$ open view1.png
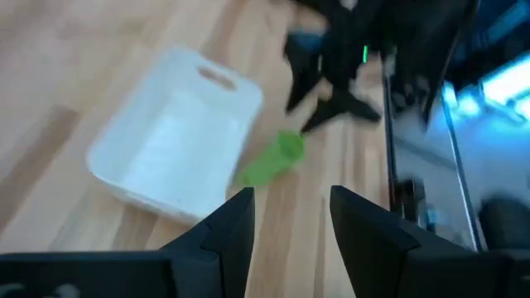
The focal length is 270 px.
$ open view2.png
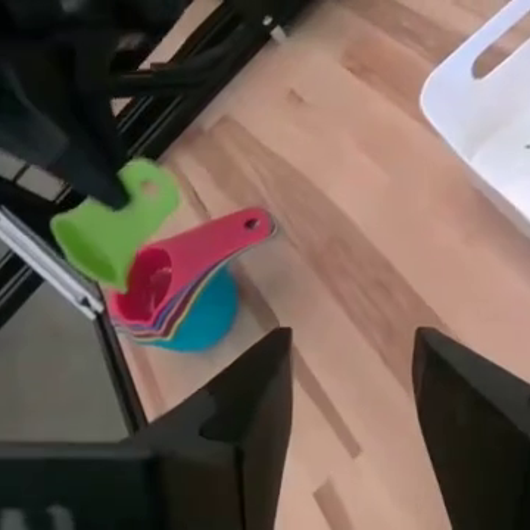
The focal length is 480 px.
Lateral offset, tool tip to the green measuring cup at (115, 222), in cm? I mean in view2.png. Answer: 11.2 cm to the left
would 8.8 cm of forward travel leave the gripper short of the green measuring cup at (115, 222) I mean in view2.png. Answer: yes
